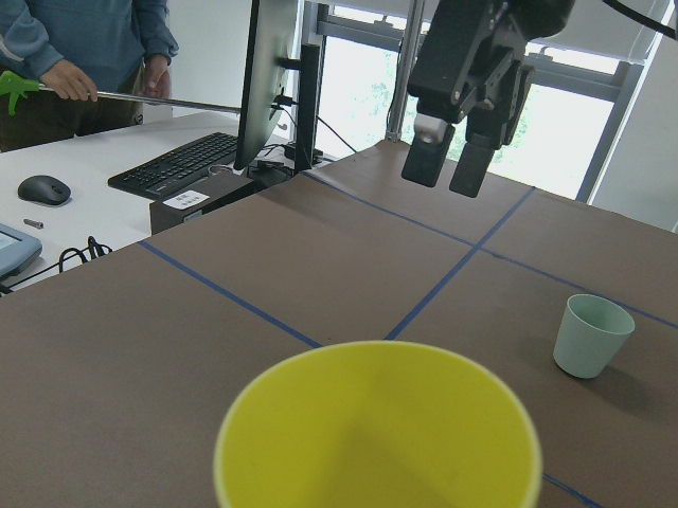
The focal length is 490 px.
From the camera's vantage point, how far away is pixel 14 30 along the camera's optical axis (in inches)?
45.05

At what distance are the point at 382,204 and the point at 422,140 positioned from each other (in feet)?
2.195

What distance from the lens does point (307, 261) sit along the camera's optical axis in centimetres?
75.1

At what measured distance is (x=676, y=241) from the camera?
995mm

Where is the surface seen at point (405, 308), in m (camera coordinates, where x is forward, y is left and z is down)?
(0.682, -0.092, 0.073)

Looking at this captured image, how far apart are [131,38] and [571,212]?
1.225 meters

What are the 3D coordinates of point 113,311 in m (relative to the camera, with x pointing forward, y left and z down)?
(0.599, 0.274, 0.068)

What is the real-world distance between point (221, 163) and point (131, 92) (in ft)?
1.478

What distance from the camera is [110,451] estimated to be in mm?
441

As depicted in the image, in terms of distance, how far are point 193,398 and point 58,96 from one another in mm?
1137

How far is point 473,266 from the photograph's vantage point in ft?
2.641

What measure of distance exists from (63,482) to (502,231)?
2.578 ft

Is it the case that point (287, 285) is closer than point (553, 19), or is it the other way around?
point (553, 19)

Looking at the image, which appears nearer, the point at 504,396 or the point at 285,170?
the point at 504,396

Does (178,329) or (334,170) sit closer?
(178,329)

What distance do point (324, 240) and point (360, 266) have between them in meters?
0.087

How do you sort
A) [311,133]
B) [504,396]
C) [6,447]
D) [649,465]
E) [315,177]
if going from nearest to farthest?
1. [504,396]
2. [6,447]
3. [649,465]
4. [315,177]
5. [311,133]

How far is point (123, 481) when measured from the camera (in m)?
0.419

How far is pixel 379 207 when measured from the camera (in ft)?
3.097

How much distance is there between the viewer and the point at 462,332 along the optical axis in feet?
2.144

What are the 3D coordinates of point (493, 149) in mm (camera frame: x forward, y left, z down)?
(370, -116, -80)

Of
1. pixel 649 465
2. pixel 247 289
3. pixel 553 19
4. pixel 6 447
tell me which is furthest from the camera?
pixel 247 289

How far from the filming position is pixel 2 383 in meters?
0.488
